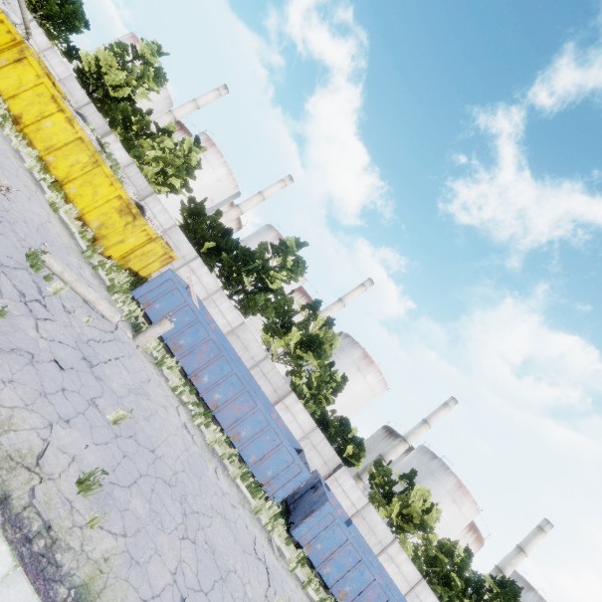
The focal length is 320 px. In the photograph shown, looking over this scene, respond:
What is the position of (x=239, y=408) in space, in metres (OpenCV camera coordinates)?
(-2.82, 4.96, 14.56)

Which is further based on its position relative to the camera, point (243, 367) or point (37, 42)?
point (37, 42)

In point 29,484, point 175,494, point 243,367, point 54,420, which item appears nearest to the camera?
point 29,484

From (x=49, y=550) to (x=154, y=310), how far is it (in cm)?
1183

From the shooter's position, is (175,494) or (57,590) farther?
(175,494)

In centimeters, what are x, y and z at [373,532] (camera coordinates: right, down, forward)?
(473, 1510, 2032)

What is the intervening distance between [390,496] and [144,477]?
23.5 metres

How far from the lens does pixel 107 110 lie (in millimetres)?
29083

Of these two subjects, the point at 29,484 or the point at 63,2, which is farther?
the point at 63,2

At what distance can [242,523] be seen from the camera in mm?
10289

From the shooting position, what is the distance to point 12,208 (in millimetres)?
9919

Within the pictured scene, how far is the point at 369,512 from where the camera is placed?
20.5 meters

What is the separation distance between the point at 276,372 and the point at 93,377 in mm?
14525

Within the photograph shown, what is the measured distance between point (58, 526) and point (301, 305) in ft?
74.3

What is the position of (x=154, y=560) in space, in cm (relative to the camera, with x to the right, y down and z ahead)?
(-267, 476, 578)

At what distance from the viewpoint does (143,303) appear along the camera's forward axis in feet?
49.7

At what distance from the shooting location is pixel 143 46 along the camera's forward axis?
27.7 m

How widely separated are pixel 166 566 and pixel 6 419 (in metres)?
3.90

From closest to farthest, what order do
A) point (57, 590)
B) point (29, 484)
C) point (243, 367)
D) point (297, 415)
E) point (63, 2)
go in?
point (57, 590) < point (29, 484) < point (243, 367) < point (297, 415) < point (63, 2)

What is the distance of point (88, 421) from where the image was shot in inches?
261

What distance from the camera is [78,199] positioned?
15.6 meters

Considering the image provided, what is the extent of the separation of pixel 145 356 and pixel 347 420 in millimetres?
18505

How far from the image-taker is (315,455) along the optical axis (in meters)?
21.0
